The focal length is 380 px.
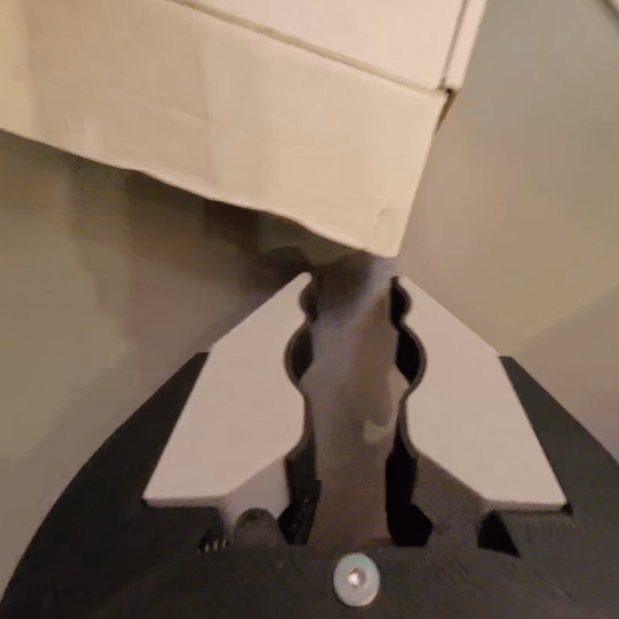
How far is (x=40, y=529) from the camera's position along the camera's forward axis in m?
0.063

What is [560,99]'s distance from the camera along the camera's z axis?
0.562 ft

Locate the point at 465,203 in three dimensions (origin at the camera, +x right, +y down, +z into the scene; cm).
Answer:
(6.9, -4.6, 16.2)

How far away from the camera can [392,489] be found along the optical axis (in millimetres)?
141

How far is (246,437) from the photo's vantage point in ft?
0.245

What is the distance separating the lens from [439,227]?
0.526 feet

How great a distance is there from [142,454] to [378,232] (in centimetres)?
8.4

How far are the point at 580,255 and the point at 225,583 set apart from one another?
0.179 m

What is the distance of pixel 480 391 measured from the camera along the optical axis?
0.261 feet

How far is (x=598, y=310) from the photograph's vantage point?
0.500 ft

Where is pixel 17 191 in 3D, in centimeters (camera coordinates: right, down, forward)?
(-11.0, -4.5, 16.3)

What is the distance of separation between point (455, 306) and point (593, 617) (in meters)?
0.122

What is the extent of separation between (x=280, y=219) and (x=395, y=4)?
8.2cm

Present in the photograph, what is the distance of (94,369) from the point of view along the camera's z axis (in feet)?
0.496

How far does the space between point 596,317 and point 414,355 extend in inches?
4.41

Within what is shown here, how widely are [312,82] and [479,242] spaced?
0.303ft

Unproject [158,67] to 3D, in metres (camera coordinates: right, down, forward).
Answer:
(-0.043, -0.071, 0.120)

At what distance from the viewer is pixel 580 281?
0.508 ft
